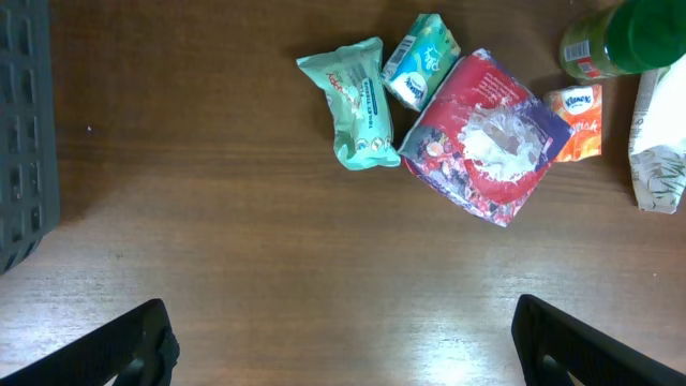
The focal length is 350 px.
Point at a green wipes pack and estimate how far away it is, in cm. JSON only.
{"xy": [344, 70], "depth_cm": 31.3}
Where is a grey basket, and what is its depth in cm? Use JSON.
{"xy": [29, 186], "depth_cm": 28.3}
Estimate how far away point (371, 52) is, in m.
0.329
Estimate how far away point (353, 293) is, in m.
0.396
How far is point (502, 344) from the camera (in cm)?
43.6
